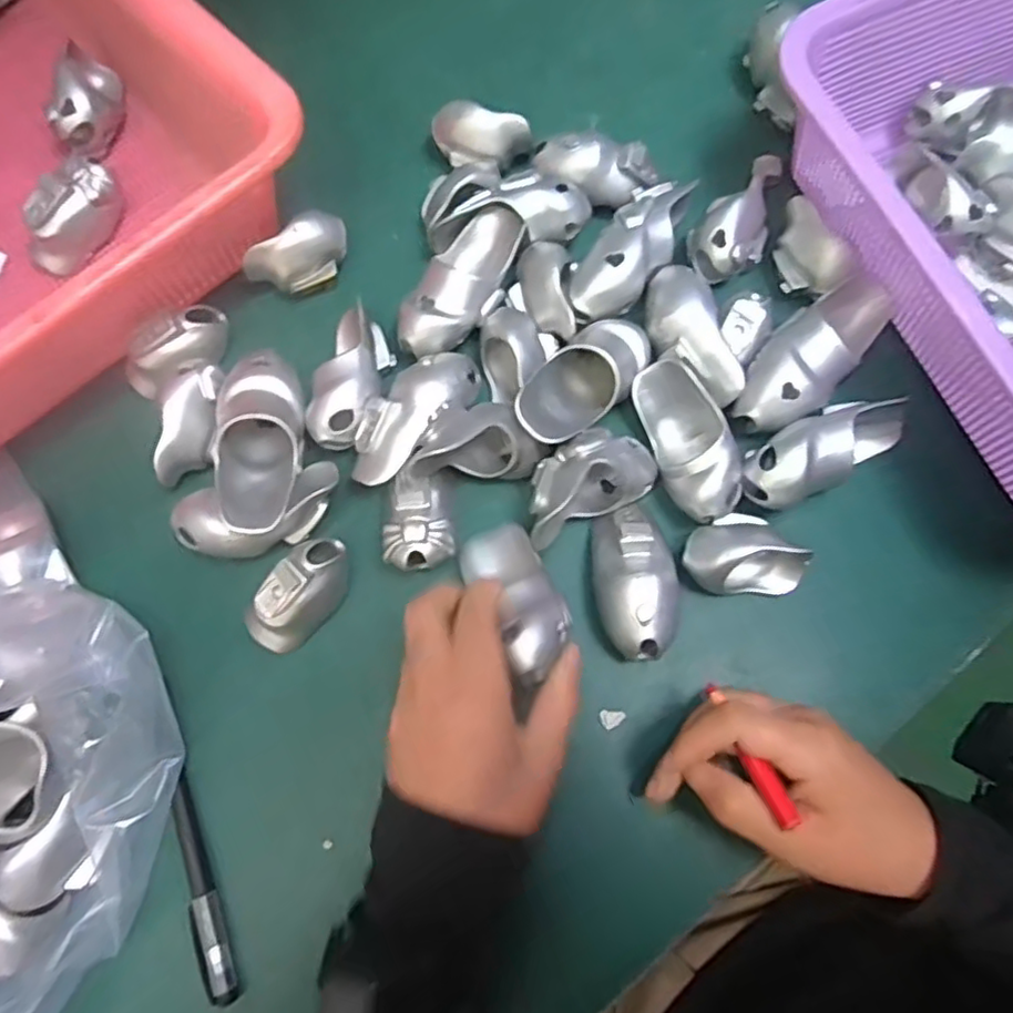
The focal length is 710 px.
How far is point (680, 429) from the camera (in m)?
0.333
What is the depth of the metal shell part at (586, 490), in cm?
32.9
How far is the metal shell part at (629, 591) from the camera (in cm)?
33.6
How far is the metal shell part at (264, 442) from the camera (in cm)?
35.1
